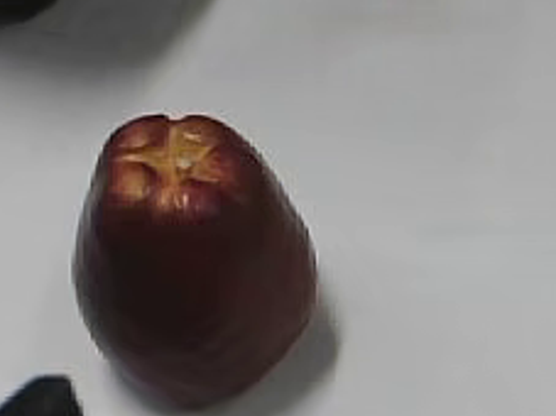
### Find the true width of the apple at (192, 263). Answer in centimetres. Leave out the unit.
6.8

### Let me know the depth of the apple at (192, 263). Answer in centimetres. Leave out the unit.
32.6

